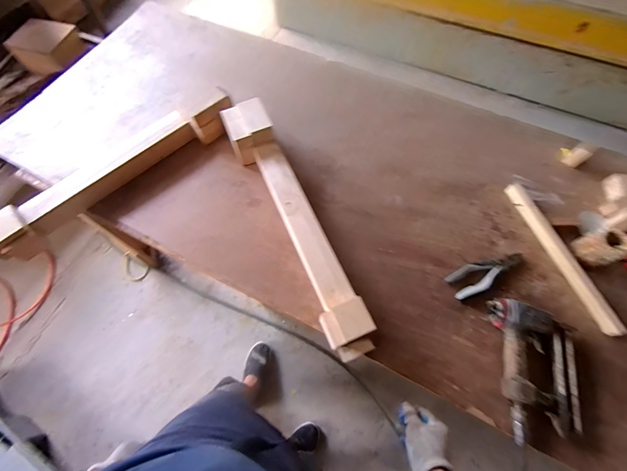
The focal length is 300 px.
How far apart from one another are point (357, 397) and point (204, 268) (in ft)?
2.879

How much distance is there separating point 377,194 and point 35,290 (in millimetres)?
1796

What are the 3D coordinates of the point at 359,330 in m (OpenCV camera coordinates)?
(0.086, 0.179, 0.571)

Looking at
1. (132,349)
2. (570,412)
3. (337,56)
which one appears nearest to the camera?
(570,412)

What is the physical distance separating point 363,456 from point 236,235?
101.8cm

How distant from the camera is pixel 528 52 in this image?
63.72 inches

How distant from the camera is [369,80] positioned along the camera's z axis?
0.968 meters

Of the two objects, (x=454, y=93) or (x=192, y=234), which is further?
(x=454, y=93)

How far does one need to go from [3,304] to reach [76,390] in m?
0.628

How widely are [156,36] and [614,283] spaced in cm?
161.4

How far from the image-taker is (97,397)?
131.3 cm

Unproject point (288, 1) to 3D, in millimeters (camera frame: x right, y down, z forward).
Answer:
(-168, -1569, 1975)

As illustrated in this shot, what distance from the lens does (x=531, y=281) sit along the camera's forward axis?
0.723 meters

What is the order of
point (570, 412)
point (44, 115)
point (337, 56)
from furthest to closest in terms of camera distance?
point (337, 56) > point (44, 115) > point (570, 412)

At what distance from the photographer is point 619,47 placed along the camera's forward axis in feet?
4.712

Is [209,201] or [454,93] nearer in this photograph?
[209,201]

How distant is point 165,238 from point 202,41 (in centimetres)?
72.3

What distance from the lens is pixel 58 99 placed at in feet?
3.178

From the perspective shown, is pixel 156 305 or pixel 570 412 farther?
pixel 156 305

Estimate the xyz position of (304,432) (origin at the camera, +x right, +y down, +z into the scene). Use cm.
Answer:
(-3.6, 77.2, 118.2)

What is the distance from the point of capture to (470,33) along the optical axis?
1.670 m

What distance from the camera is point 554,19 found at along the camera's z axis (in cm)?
148.3

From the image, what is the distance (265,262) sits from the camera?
743 mm
